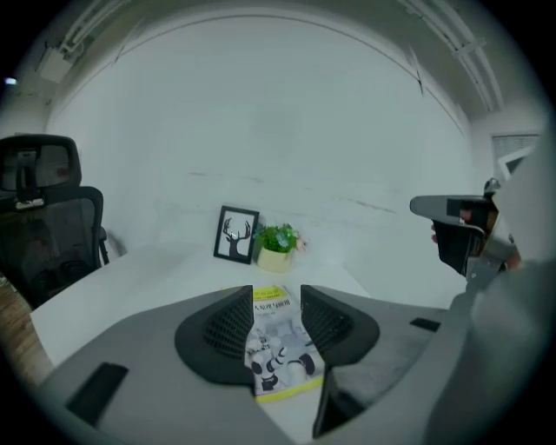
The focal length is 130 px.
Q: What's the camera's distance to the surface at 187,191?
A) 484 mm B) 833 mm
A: A)
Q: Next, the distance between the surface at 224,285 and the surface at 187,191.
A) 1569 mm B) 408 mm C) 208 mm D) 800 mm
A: B)
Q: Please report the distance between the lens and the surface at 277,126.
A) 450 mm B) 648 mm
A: A)
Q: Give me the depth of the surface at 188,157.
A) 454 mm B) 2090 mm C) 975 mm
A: A)
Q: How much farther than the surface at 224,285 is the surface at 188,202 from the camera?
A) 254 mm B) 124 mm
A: B)
